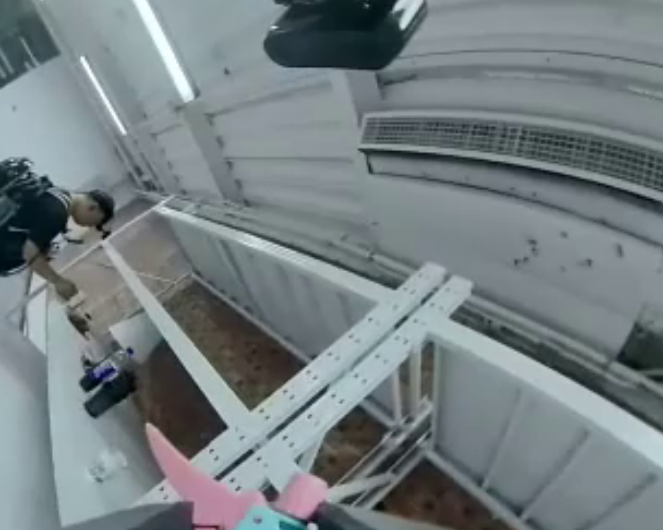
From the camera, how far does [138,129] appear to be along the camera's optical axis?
435.4cm

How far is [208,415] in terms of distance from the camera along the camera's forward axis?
1.34m

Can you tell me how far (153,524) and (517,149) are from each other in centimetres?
135.2

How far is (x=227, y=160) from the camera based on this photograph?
3.34 metres

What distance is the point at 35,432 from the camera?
101.4 cm

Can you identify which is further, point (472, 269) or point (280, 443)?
point (472, 269)

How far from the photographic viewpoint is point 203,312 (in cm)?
205.9

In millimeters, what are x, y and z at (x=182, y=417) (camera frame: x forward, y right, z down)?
(1352, -706, 723)

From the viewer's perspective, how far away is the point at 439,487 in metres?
0.94

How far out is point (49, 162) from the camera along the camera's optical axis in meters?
4.49

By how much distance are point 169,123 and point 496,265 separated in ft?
13.16

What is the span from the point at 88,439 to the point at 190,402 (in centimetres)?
75.5

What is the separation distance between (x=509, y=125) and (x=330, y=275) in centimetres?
87.3

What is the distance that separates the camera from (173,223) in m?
1.89

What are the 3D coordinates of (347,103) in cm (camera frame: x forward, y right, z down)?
(166.7, 10.1, -80.4)

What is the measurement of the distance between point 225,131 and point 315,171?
1.17 m

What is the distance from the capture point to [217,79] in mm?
2605

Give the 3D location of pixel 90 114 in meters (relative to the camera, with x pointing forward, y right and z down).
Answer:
(4.784, -3.964, -2.891)

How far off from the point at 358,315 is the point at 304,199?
6.619ft

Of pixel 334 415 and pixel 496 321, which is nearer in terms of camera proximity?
pixel 334 415

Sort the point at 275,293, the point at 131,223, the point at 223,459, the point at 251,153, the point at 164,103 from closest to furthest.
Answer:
the point at 223,459 < the point at 275,293 < the point at 131,223 < the point at 251,153 < the point at 164,103

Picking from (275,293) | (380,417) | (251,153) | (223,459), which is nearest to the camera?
(223,459)

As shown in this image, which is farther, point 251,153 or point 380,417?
point 251,153
